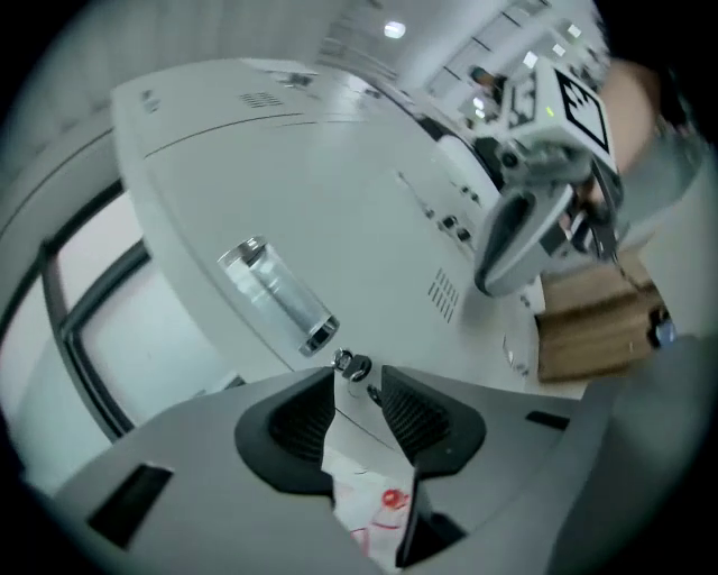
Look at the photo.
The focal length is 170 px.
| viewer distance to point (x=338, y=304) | 0.155 meters |
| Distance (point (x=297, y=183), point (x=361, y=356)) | 0.189 meters |
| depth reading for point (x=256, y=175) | 0.145 meters |
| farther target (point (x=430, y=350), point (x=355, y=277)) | point (x=430, y=350) |
